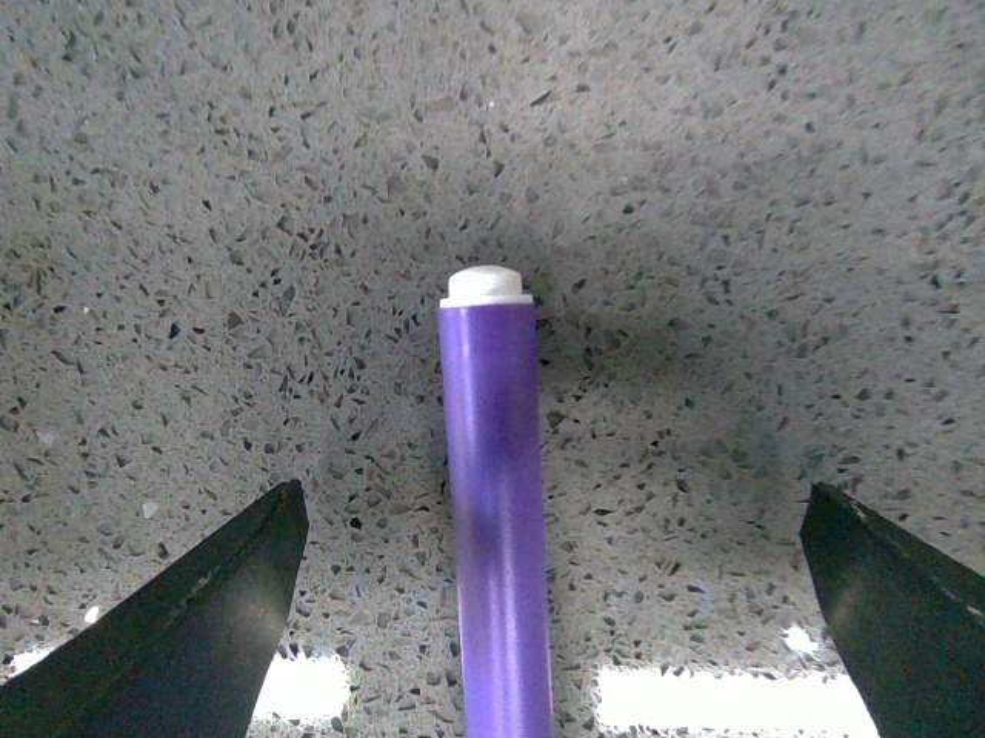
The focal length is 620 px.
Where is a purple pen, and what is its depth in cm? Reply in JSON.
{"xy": [487, 319], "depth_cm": 9.4}
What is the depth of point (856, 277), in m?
0.107
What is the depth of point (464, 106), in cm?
10.6
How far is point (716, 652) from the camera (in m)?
0.111
